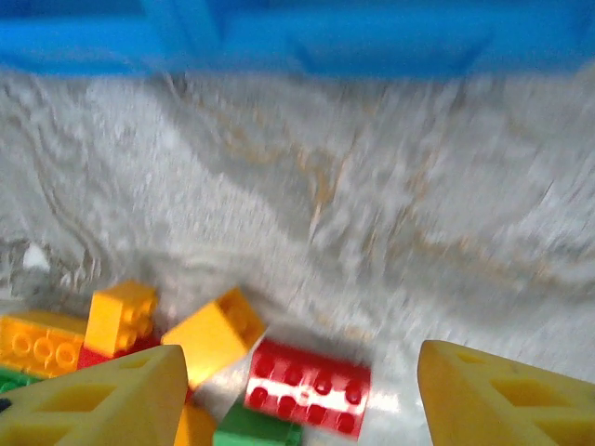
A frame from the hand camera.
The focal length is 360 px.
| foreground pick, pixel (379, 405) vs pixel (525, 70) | pixel (525, 70) |
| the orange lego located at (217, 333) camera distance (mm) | 183 |
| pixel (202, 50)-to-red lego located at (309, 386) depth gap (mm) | 37 |
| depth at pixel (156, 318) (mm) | 226 |
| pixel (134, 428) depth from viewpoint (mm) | 67 |
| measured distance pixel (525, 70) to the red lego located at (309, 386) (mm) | 178 |
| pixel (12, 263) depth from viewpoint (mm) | 246 |
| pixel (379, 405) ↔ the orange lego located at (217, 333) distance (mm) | 100 |
